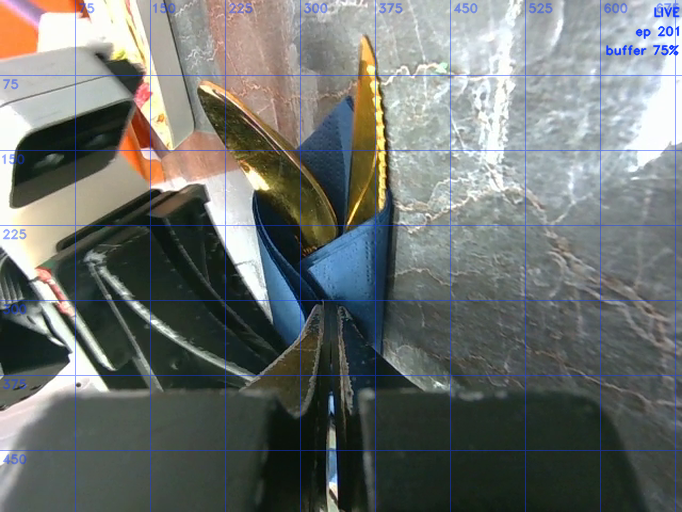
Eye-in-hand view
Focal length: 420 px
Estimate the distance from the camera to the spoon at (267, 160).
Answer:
14.1 cm
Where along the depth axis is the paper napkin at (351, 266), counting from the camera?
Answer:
12.5 cm
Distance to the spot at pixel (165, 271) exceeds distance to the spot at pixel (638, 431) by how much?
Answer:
8.8 cm
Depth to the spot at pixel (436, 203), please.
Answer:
9.1 cm
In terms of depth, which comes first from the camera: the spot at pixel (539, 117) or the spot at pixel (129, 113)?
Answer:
the spot at pixel (539, 117)
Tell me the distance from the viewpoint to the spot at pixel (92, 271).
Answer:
14.6 cm
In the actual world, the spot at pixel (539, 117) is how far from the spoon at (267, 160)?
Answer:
9.6 cm
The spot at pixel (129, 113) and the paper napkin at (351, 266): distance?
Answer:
9.5 cm
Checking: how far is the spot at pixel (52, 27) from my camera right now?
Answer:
13.2 cm
